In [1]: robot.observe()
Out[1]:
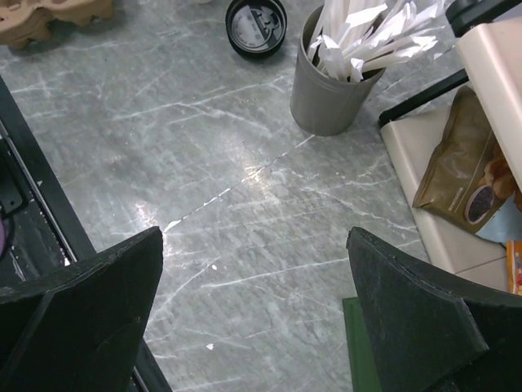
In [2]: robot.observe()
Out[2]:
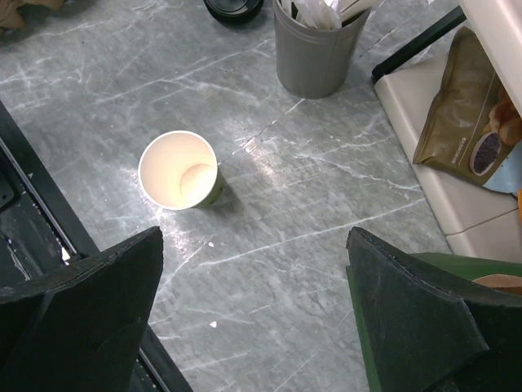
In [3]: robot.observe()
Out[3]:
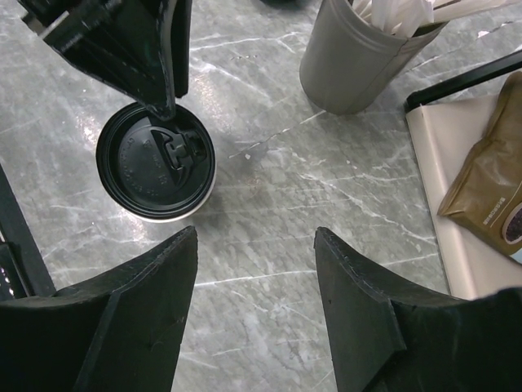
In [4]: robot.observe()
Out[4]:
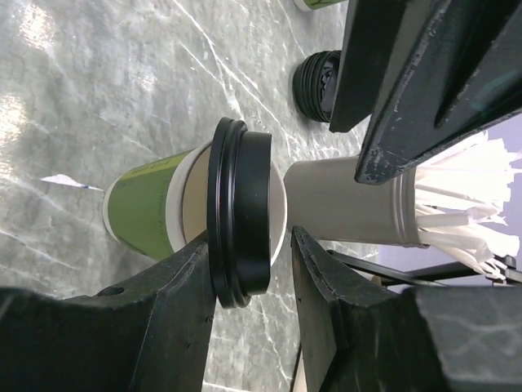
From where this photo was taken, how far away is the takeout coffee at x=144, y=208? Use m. about 0.183m
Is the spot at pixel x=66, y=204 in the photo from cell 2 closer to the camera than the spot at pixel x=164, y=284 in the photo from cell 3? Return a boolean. false
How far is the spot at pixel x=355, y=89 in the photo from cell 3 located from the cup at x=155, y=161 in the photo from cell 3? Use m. about 0.215m
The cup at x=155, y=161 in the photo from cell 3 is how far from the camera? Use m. about 0.260m
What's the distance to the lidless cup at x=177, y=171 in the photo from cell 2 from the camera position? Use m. about 0.439m
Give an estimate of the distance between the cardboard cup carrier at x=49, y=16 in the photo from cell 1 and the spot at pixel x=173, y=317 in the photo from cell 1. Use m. about 0.496m
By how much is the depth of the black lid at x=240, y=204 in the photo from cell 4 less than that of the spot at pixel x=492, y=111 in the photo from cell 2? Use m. 0.253m
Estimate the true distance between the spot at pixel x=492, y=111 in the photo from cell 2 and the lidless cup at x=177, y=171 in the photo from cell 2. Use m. about 0.401m
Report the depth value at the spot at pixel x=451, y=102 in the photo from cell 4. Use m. about 0.114m
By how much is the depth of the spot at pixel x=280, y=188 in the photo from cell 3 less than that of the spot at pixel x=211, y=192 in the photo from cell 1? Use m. 0.101m
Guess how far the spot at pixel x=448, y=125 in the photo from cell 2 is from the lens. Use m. about 0.396m
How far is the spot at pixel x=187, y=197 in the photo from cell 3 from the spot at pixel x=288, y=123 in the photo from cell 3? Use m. about 0.184m
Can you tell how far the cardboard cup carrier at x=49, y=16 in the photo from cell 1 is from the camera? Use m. about 0.493m
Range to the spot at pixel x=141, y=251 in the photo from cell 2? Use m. about 0.123m
